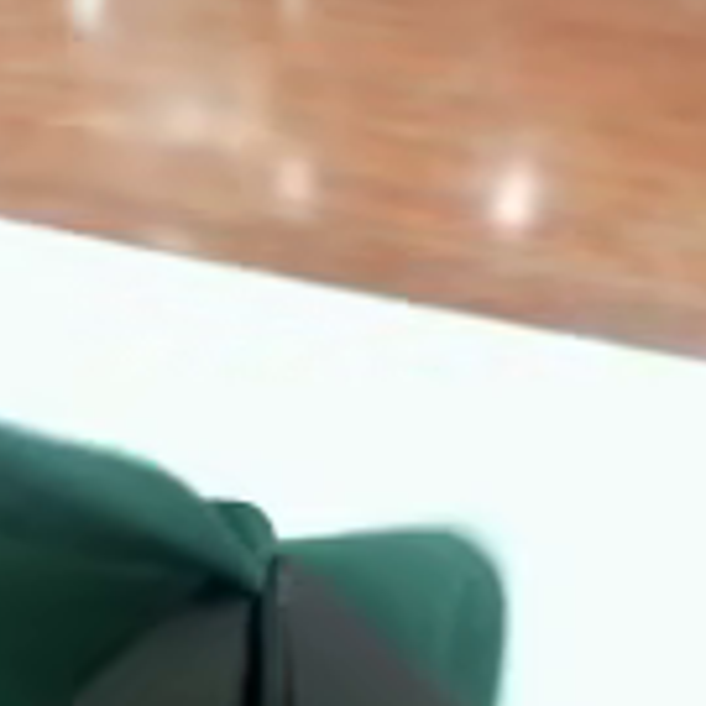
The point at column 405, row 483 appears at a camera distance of 77.7cm.
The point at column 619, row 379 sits 82.4cm from the camera.
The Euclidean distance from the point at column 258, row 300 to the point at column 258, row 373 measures 6.3cm.
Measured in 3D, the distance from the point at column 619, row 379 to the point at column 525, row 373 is 6.2cm.
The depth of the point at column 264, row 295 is 86.2cm.
